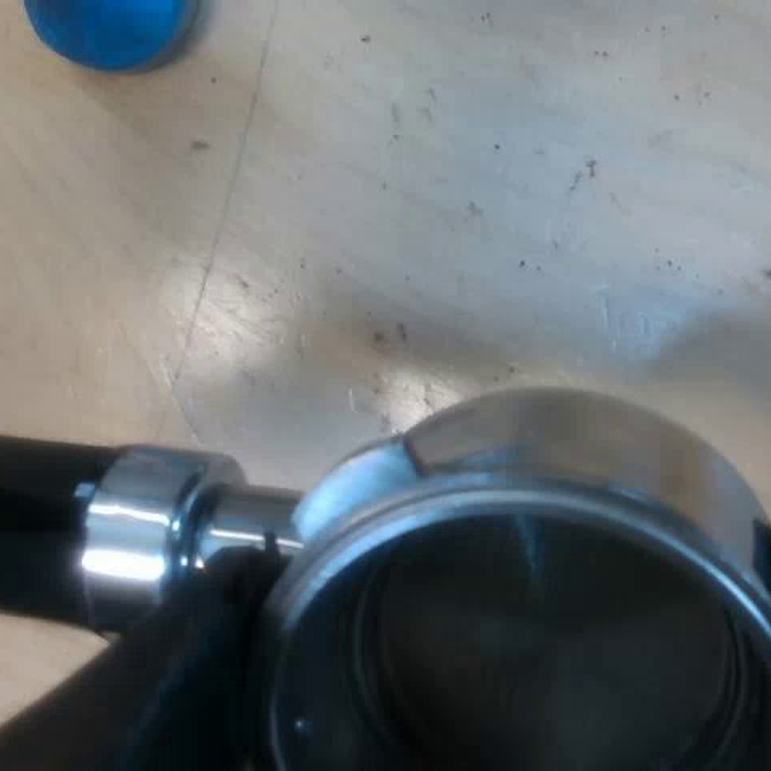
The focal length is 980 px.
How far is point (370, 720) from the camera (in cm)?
12.1
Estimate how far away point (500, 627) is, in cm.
12.2
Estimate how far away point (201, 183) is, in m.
0.276
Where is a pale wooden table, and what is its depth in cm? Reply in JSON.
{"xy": [635, 193], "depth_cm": 24.3}
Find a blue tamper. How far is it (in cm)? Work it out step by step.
Position in the image: (113, 29)
Endpoints: (37, 36), (191, 36)
Span in pixels = 191 - 37 = 154 px
Real span ~ 4.1 cm
Depth = focal length * real span / span in pixels = 980 * 4.1 / 154 = 26.1 cm
